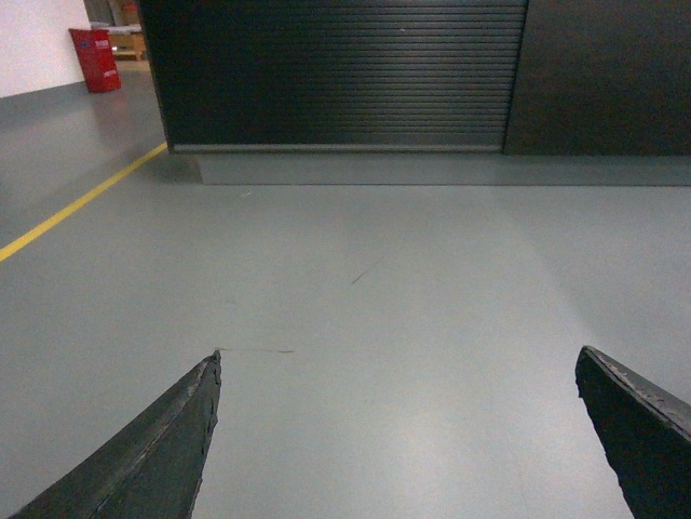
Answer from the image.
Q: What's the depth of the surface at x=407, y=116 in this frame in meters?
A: 1.64 m
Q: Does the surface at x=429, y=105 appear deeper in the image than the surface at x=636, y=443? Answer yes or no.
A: yes
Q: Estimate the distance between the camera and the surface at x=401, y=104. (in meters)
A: 1.63 m
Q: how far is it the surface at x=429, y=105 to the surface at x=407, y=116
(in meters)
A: 0.09 m
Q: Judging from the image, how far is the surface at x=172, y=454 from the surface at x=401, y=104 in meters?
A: 1.69 m
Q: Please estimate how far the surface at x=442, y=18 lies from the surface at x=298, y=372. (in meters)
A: 1.26 m
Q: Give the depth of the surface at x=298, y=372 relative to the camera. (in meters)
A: 0.93 m
